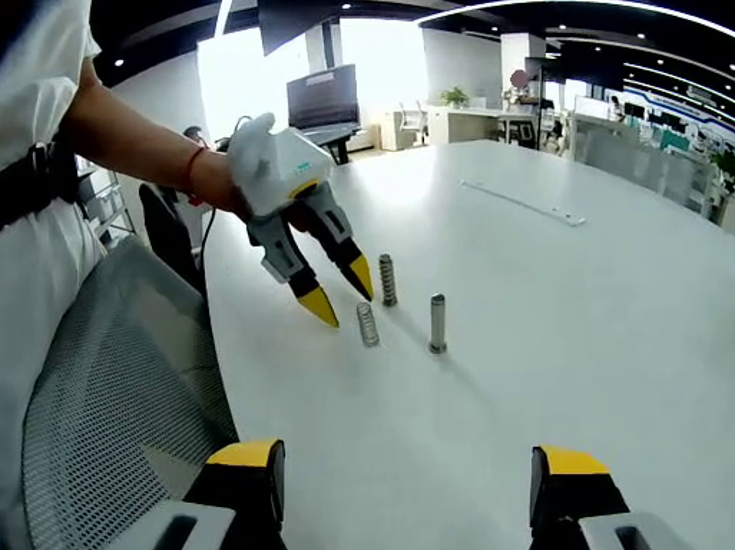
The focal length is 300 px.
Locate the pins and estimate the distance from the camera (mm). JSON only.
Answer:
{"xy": [437, 324], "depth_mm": 248}

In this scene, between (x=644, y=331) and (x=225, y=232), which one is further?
(x=225, y=232)

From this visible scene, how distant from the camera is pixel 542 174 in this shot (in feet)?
2.358

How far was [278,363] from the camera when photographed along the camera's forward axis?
10.99 inches

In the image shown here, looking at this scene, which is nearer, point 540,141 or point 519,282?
point 519,282

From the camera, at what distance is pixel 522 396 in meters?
0.209

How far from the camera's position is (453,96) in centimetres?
394.0

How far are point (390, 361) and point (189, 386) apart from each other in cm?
20.9

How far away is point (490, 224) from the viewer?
46.9cm

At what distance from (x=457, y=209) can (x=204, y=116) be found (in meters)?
4.156

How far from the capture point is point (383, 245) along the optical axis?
0.446 metres

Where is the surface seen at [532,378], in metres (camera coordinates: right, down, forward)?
(0.139, 0.087, 0.220)

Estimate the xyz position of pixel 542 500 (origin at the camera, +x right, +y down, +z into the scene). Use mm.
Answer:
(71, 93, 84)

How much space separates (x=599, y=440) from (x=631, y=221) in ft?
1.773

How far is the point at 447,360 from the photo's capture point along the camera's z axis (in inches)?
10.03

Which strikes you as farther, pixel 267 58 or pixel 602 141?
pixel 267 58

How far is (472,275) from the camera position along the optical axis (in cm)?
35.5

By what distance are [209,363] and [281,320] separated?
10.6 centimetres
